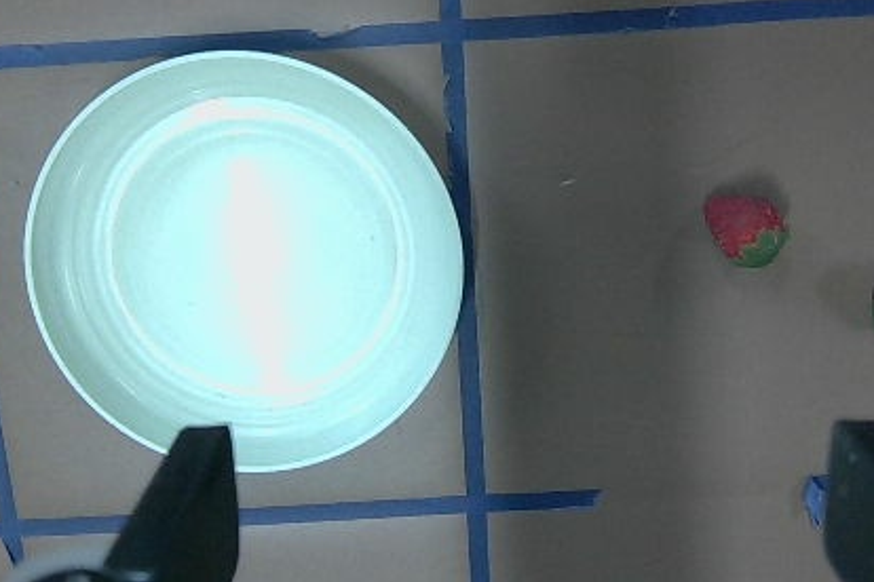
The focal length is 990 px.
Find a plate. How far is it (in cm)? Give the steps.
Position in the image: (245, 262)
Opposite edges: (31, 210), (457, 307)
Size in pixels = √((457 − 31)² + (307 − 210)²) = 437 px
Real size ≈ 19.7 cm
Depth = focal length × real size / size in pixels = 990 × 19.7 / 437 = 44.6 cm
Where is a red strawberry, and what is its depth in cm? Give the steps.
Position in the image: (748, 226)
Opposite edges: (731, 194), (766, 264)
Size in pixels = √((766 − 731)² + (264 − 194)²) = 78 px
Real size ≈ 3.6 cm
Depth = focal length × real size / size in pixels = 990 × 3.6 / 78 = 45.7 cm
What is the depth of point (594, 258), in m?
0.47
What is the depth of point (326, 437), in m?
0.47
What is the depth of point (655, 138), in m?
0.46
